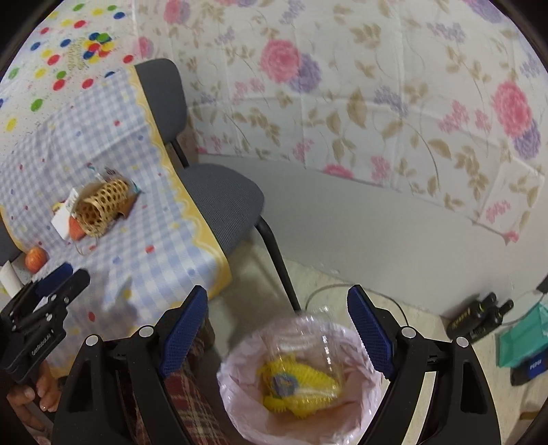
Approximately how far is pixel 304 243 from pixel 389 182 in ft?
1.221

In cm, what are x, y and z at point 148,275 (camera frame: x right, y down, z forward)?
(-17.3, 5.8, 24.5)

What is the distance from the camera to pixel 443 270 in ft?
1.458

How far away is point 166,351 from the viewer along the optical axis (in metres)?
0.061

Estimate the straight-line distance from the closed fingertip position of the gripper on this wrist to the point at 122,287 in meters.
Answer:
0.242

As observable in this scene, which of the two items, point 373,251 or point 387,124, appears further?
point 373,251

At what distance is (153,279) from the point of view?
24.3 cm

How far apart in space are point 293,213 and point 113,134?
1.881ft

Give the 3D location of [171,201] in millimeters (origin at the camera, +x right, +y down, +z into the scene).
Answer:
(-203, -61, 372)

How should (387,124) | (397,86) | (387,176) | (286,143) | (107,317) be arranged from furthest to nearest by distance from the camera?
(286,143) → (387,176) → (387,124) → (397,86) → (107,317)

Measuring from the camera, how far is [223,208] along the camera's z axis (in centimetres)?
32.3

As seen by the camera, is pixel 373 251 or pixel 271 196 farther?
pixel 271 196

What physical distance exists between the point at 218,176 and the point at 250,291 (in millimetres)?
481

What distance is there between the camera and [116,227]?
0.344m

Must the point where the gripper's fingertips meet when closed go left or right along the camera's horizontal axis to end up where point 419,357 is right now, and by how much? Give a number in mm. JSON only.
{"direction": "right", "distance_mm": 50}

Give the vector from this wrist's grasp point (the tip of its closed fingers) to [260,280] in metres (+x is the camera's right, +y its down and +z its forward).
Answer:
(-0.060, 0.141, 0.652)

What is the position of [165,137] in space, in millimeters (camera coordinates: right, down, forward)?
(-294, -253, 462)

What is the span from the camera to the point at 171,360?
0.205ft

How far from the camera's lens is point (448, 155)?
0.289 meters

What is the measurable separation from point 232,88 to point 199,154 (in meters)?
0.326

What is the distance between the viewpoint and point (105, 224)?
31.8 cm

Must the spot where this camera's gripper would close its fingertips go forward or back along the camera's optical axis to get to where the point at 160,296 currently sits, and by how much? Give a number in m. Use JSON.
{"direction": "forward", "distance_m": 0.112}

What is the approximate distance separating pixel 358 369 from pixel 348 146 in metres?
0.452

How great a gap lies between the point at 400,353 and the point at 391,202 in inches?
17.73

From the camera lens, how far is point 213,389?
483mm

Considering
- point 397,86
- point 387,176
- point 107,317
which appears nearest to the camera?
point 107,317

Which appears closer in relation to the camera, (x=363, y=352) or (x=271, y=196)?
(x=363, y=352)
